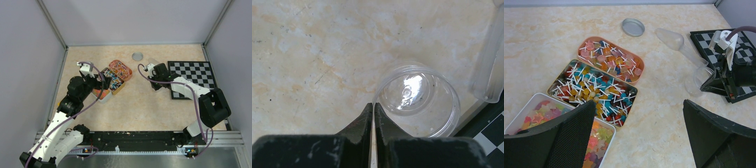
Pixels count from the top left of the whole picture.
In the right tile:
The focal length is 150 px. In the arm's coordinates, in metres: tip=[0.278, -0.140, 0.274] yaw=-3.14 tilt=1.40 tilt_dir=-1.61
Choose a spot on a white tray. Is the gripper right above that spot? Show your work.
White tray: at (523, 110)
Where the gripper would land: (611, 144)
Gap right in the picture ≈ -0.194 m
Gap up in the picture ≈ 0.051 m
Picture right, in the arm's axes = (cos(yaw), sin(yaw)) = (cos(-3.14), sin(-3.14)) = (-1.000, -0.002)
Picture up, in the arm's axes = (-sin(yaw), cos(yaw)) = (0.002, -1.000)
Move = gap right × picture right + gap up × picture up = -0.194 × (-1.000, -0.002) + 0.051 × (0.002, -1.000) = (0.194, -0.051) m
Goal = tip + move = (0.278, -0.140) + (0.194, -0.051) = (0.472, -0.191) m
Length of the move = √(0.194² + (-0.051)²) = 0.201 m
Lined up (within 0.02 m)? 0.201 ≥ 0.02, so no
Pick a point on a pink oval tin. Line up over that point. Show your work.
Pink oval tin: at (593, 37)
Where the gripper would land: (611, 144)
Gap right in the picture ≈ -0.088 m
Gap up in the picture ≈ 0.283 m
Picture right, in the arm's axes = (cos(yaw), sin(yaw)) = (cos(-3.14), sin(-3.14)) = (-1.000, -0.002)
Picture up, in the arm's axes = (-sin(yaw), cos(yaw)) = (0.002, -1.000)
Move = gap right × picture right + gap up × picture up = -0.088 × (-1.000, -0.002) + 0.283 × (0.002, -1.000) = (0.089, -0.283) m
Goal = tip + move = (0.278, -0.140) + (0.089, -0.283) = (0.367, -0.423) m
Length of the move = √(0.089² + (-0.283)²) = 0.297 m
Lined up already (within 0.02 m)? 0.297 ≥ 0.02, so no
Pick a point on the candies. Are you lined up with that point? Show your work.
Candies: at (541, 115)
Where the gripper would land: (611, 144)
Gap right in the picture ≈ -0.164 m
Gap up in the picture ≈ 0.047 m
Picture right, in the arm's axes = (cos(yaw), sin(yaw)) = (cos(-3.14), sin(-3.14)) = (-1.000, -0.002)
Picture up, in the arm's axes = (-sin(yaw), cos(yaw)) = (0.002, -1.000)
Move = gap right × picture right + gap up × picture up = -0.164 × (-1.000, -0.002) + 0.047 × (0.002, -1.000) = (0.164, -0.047) m
Goal = tip + move = (0.278, -0.140) + (0.164, -0.047) = (0.442, -0.187) m
Length of the move = √(0.164² + (-0.047)²) = 0.171 m
Lined up (within 0.02 m)? 0.171 ≥ 0.02, so no
